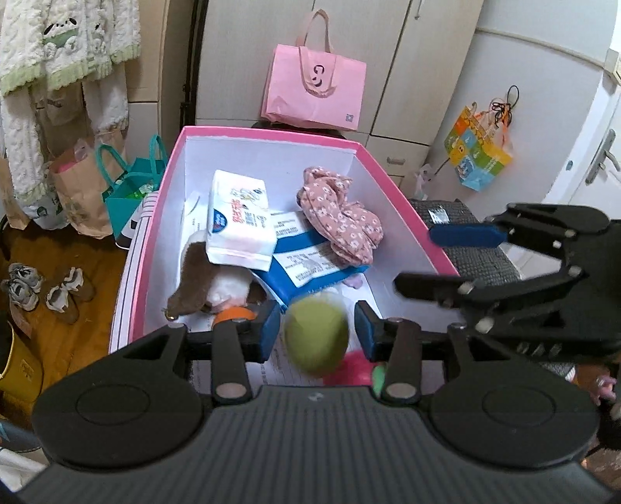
the blurry green ball near x=316, y=337 - width (mm): 33
